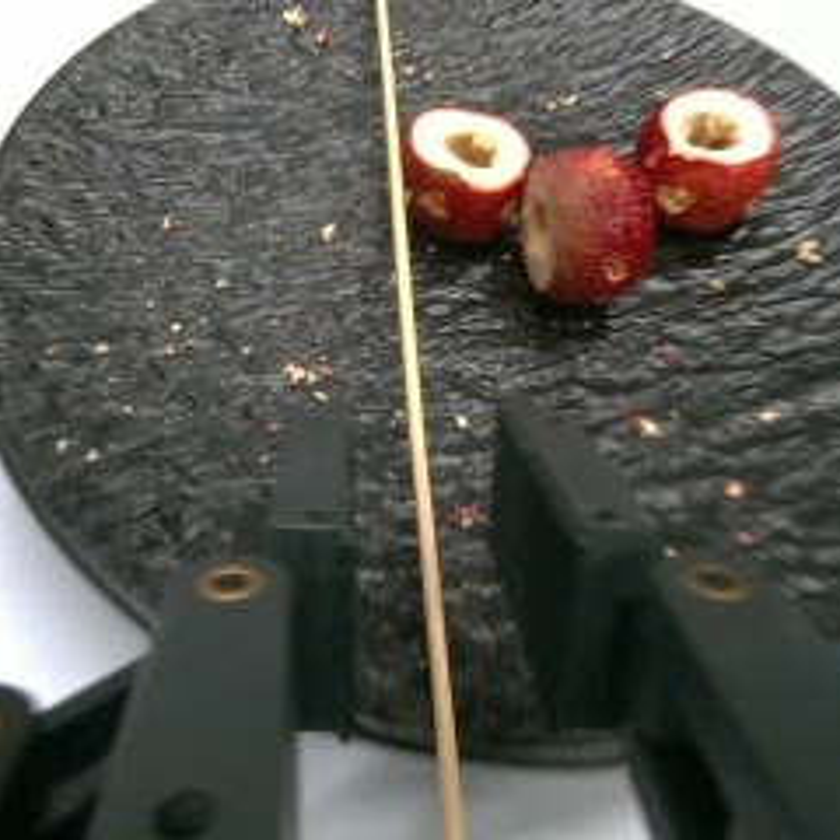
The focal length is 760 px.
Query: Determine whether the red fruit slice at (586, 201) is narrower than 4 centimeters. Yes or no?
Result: yes
